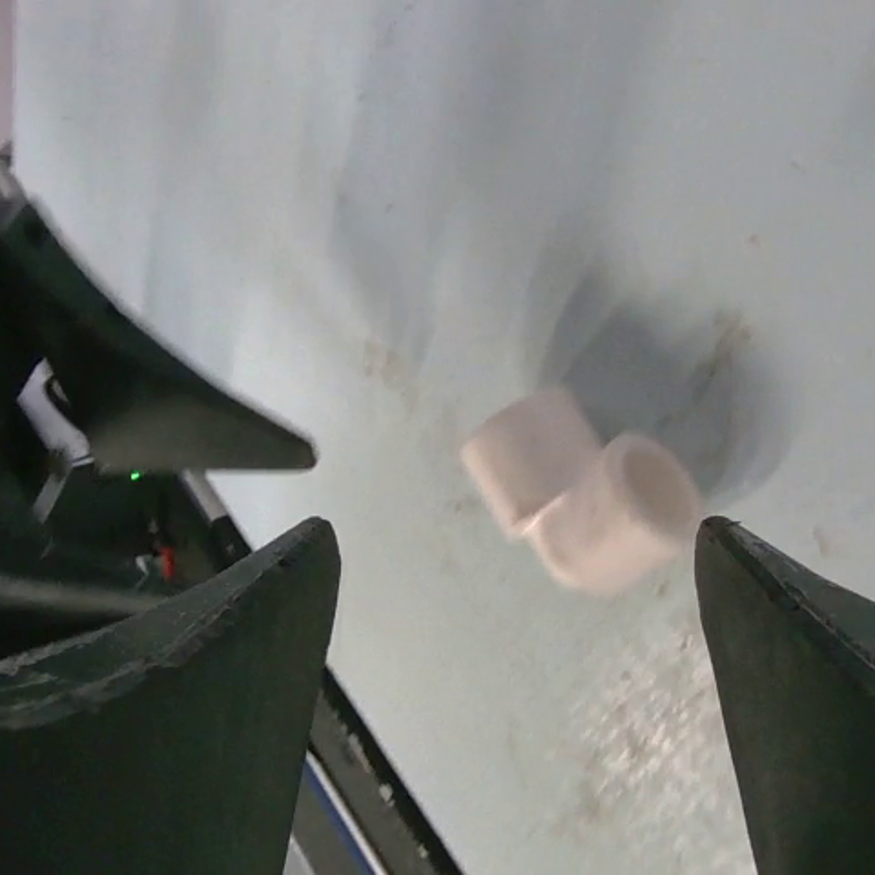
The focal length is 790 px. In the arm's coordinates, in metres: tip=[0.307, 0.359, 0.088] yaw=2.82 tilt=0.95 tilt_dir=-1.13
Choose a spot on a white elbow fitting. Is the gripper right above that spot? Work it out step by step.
White elbow fitting: pixel (598, 502)
Going straight down, the gripper lands at: (730, 449)
Offset right in the picture ≈ -0.018 m
Offset up in the picture ≈ -0.010 m
Picture right, in the arm's axes = (cos(yaw), sin(yaw)) = (cos(2.82), sin(2.82)) = (-0.949, 0.316)
Picture up, in the arm's axes = (-sin(yaw), cos(yaw)) = (-0.316, -0.949)
Move = offset right × picture right + offset up × picture up = -0.018 × (-0.949, 0.316) + (-0.010) × (-0.316, -0.949) = (0.020, 0.004) m
Goal = tip + move = (0.307, 0.359) + (0.020, 0.004) = (0.327, 0.363) m
Distance to move = √(0.020² + 0.004²) = 0.02040 m
Lined up (within 0.02 m)? 0.02040 ≥ 0.02, so no
